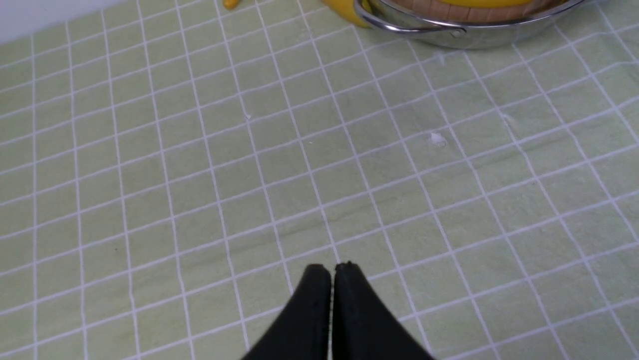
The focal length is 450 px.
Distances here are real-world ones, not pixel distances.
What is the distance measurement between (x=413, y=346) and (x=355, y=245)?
32.1 centimetres

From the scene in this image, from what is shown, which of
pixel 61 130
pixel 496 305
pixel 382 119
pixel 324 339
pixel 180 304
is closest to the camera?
pixel 324 339

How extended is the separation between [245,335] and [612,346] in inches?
11.19

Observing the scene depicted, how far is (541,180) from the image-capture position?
15.75 inches

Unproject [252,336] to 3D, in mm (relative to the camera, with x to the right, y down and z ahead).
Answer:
(-57, 126, 378)

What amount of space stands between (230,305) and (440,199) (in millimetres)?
208

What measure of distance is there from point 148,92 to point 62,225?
0.548ft

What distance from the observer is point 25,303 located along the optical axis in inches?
16.58

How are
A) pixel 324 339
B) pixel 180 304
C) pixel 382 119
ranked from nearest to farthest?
pixel 324 339
pixel 180 304
pixel 382 119

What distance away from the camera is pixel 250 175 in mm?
443

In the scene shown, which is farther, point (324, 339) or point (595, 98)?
point (595, 98)

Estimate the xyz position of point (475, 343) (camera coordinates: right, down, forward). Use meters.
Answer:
(0.119, 0.122, 0.352)

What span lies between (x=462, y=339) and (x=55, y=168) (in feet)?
1.430

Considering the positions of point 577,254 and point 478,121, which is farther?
point 478,121

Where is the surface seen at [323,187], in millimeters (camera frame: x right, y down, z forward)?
(2, 2, 426)

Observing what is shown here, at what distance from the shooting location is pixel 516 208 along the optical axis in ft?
1.286

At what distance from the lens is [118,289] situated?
0.413 m

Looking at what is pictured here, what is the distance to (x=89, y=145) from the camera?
488 mm

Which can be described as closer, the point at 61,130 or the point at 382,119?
the point at 382,119

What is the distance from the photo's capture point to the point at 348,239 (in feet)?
1.317

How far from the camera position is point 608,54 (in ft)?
1.457

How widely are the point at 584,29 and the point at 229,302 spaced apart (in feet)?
1.440

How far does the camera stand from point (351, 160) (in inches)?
17.07
